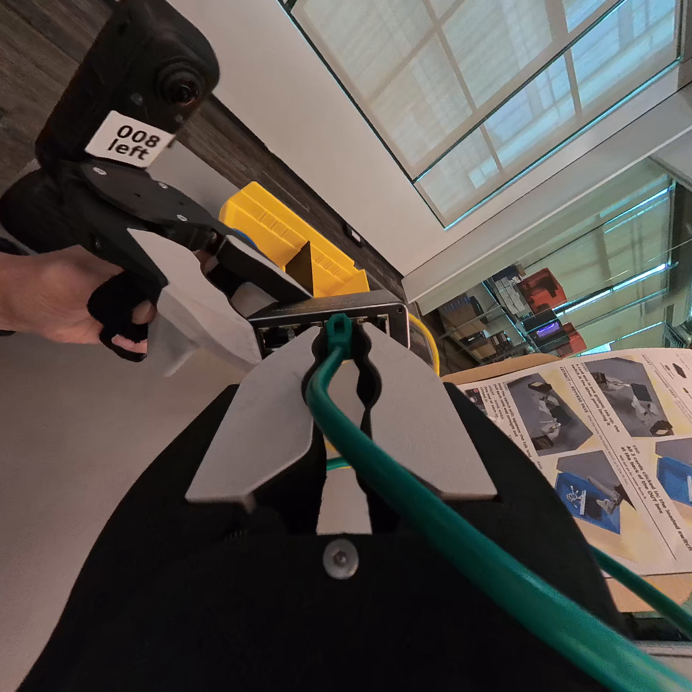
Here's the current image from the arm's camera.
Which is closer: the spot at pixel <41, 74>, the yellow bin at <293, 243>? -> It's the yellow bin at <293, 243>.
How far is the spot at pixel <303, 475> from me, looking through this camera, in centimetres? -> Its depth is about 7.0 cm.
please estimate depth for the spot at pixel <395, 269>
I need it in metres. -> Its depth is about 3.910 m.
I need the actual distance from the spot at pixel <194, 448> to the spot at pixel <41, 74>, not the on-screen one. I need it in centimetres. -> The distance is about 204.4 cm.
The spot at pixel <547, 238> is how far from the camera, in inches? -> Somewhere near 125.1 in.
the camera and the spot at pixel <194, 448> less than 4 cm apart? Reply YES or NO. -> NO
